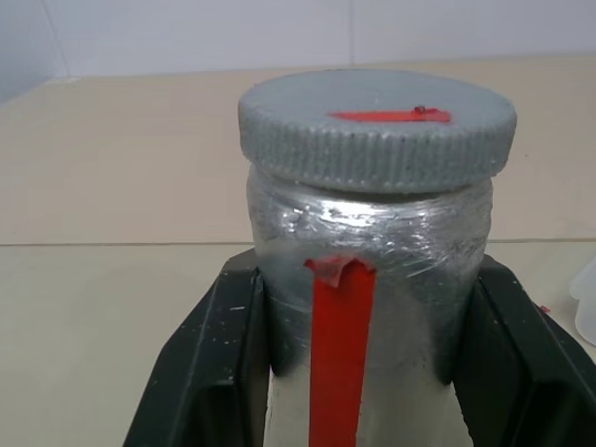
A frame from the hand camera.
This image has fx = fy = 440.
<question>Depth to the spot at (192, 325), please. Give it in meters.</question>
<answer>0.067 m</answer>
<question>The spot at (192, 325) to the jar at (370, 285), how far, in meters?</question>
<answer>0.027 m</answer>
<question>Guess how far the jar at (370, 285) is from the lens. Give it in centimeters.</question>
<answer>6.3 cm</answer>
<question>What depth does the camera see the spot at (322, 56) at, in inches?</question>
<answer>23.1 in</answer>
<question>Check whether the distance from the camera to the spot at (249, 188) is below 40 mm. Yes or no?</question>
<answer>no</answer>
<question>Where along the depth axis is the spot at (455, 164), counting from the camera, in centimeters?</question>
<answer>5.8 cm</answer>
